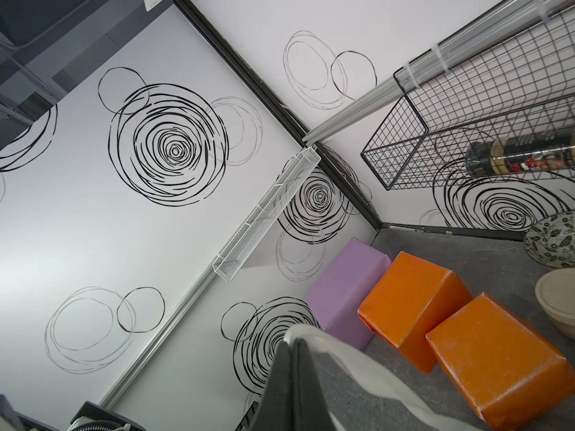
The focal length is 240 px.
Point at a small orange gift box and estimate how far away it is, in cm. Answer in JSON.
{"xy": [512, 374], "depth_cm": 33.9}
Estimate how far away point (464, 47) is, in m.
0.333
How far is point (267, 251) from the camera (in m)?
0.809
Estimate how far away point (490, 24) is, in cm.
30.0
